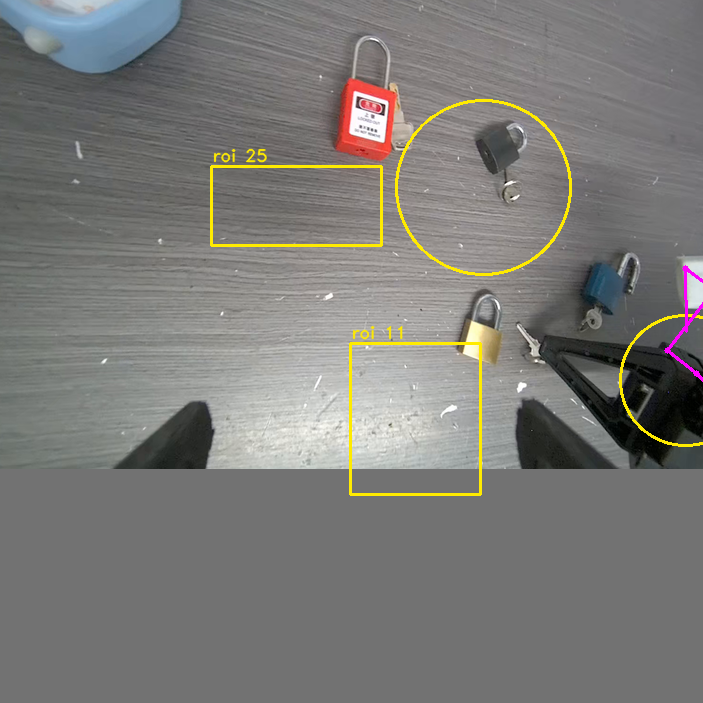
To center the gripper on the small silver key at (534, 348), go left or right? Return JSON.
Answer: {"estimate": "right"}
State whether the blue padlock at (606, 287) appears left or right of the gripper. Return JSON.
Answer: {"estimate": "right"}
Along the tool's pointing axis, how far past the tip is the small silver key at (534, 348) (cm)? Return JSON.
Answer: {"estimate_cm": 15.4}
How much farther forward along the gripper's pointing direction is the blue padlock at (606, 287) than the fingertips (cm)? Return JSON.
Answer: {"estimate_cm": 18.8}
